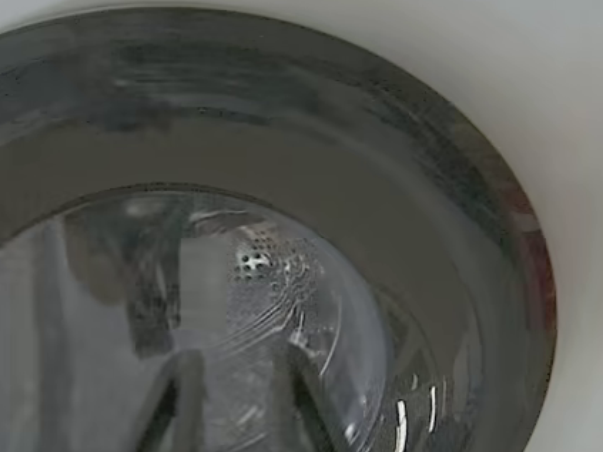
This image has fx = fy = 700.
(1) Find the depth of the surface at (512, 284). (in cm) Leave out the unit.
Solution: 44.5
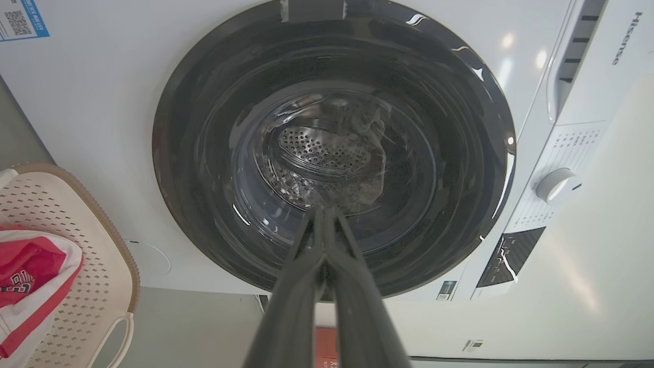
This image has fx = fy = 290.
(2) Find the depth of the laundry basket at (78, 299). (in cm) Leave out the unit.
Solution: 47.7
